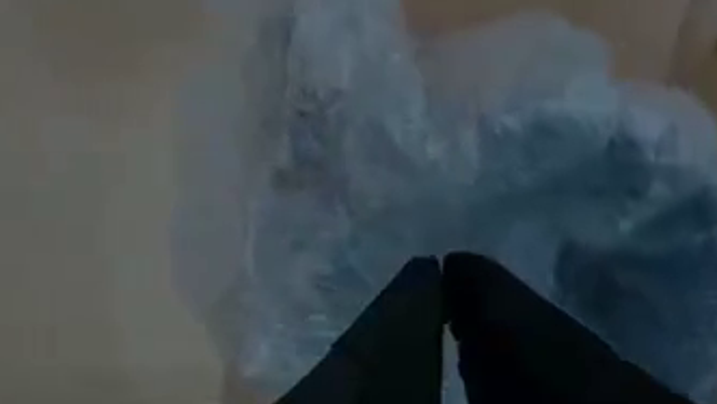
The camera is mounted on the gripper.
From this vantage point, how far off is pixel (467,65)? Tell me briefly.
The range from the camera to pixel (467,65) is 8.2 inches.
Taking depth into account, what's the distance between pixel (346,366) and pixel (154,210)? Tell me briefly.
The straight-line distance between pixel (346,366) and pixel (154,210) is 6.2 inches.
Assess if pixel (346,366) is at a larger distance from the camera than pixel (154,210).
no
i need the depth for pixel (14,72)
Tell me briefly.
The depth of pixel (14,72) is 7.5 inches.
Pixel (389,387) and pixel (1,396): which is further from the camera? Tell me briefly.
Comparing how far pixel (389,387) and pixel (1,396) are from the camera, the farther is pixel (1,396).
